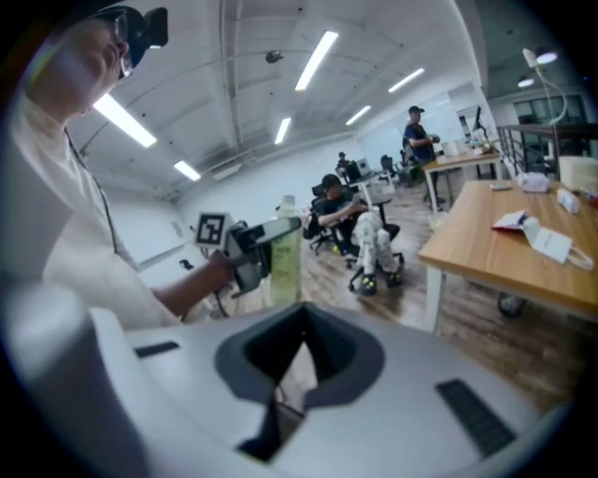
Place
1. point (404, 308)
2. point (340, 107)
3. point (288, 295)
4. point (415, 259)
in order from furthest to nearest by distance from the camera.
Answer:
point (340, 107)
point (415, 259)
point (404, 308)
point (288, 295)

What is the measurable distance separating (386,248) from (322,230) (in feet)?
5.399

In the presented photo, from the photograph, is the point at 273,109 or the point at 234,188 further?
the point at 234,188

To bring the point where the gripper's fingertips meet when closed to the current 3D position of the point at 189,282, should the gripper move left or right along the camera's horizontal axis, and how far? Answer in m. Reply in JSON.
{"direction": "left", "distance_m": 0.208}

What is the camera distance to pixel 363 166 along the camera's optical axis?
126.44 inches

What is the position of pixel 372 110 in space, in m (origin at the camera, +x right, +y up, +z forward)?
(2.664, 4.720, 4.011)

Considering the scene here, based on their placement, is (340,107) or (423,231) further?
(340,107)

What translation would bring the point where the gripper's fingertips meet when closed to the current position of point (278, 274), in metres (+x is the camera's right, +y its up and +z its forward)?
(-0.038, -0.023, 0.151)

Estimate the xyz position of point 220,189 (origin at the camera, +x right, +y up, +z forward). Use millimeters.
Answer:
(-2759, 1480, 4242)

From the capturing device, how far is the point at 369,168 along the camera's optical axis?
10.698ft

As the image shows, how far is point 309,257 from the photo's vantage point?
246.5 cm

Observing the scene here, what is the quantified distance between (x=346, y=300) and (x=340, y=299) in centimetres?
6.0

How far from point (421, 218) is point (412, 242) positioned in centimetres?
64.7

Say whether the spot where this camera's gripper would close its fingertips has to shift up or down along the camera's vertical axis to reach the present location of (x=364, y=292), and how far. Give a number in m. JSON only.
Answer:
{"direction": "down", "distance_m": 0.334}

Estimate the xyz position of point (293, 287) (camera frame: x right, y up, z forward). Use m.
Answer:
(-0.017, -0.102, 0.257)

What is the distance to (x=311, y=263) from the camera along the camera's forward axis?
7.213 feet

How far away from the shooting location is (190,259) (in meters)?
3.384

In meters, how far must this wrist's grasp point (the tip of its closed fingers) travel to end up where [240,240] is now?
0.152

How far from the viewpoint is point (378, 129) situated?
4.275 meters

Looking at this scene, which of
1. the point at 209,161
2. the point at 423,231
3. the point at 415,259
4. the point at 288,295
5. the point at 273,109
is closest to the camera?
the point at 288,295

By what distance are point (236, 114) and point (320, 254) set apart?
11.803ft

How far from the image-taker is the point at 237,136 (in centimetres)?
334.3

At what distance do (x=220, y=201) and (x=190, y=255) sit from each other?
1980 mm

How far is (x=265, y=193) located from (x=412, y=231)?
14.052 ft

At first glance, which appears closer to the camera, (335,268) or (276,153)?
(335,268)

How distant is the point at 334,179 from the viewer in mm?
1304

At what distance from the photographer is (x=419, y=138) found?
1.508 m
